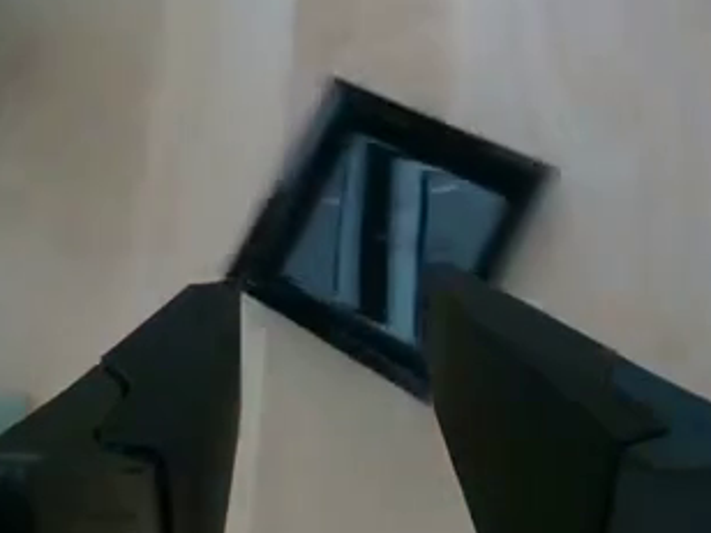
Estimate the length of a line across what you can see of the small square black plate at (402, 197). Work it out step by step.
Actual span ≈ 6.4 cm
Opposite edges: (327, 339), (444, 124)
Span in the image = √((444 - 327)² + (339 - 124)²) = 245 px
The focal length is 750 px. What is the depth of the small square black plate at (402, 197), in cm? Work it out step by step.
Distance from the camera = focal length × actual span / span in the image = 750 × 6.4 / 245 = 19.6 cm
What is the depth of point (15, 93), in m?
0.262
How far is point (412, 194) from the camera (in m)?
0.195
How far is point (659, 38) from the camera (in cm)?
18.2
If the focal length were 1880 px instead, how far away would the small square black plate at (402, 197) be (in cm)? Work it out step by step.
Distance from the camera = focal length × actual span / span in the image = 1880 × 6.4 / 245 = 49.1 cm
